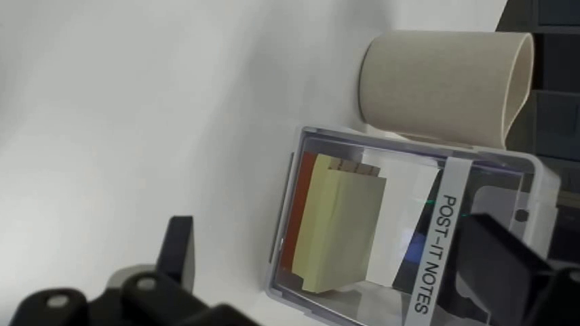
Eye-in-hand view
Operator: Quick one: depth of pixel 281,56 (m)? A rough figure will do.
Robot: around 0.29 metres
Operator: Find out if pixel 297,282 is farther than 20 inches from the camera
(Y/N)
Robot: N
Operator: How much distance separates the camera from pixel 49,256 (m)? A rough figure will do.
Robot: around 0.18 metres
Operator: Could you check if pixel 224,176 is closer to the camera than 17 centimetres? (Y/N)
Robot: N
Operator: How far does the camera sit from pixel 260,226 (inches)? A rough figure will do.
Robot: around 12 inches
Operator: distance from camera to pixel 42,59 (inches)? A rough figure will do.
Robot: around 7 inches
